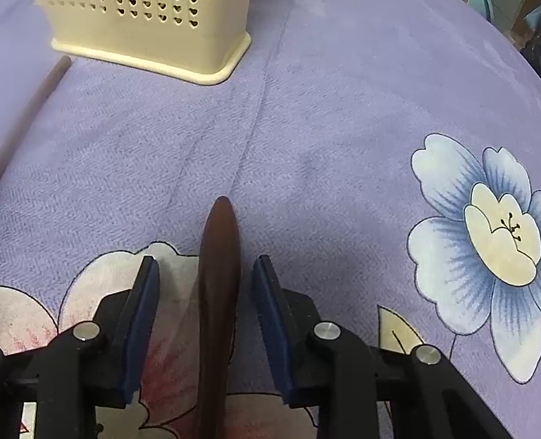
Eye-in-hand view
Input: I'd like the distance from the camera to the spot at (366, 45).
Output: Roughly 221 millimetres from the viewpoint.
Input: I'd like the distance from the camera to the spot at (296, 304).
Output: Roughly 100 millimetres from the viewpoint.
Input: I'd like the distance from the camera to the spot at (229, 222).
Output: Roughly 136 millimetres from the viewpoint.
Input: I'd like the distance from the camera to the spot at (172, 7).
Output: Roughly 141 millimetres from the viewpoint.
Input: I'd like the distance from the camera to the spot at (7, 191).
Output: Roughly 128 millimetres from the viewpoint.
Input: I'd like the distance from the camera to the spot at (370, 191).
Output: Roughly 160 millimetres from the viewpoint.
